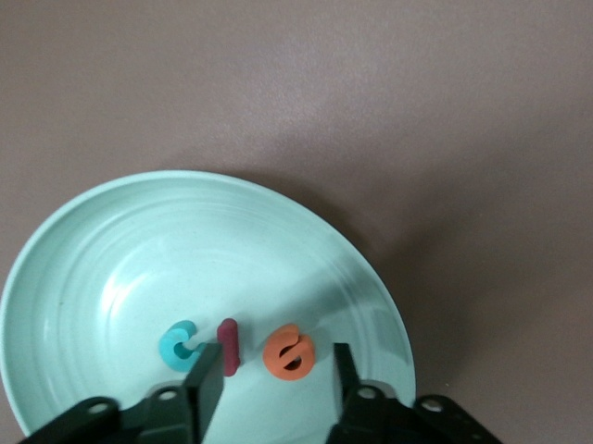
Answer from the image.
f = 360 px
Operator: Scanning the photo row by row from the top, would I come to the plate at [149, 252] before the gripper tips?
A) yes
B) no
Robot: A
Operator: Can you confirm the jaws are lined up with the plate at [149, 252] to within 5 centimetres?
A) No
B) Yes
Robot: A
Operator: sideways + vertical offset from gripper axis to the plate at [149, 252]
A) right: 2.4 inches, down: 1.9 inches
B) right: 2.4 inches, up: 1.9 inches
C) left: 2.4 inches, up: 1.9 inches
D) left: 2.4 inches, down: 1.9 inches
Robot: C
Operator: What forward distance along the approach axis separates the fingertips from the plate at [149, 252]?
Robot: 0.5 inches
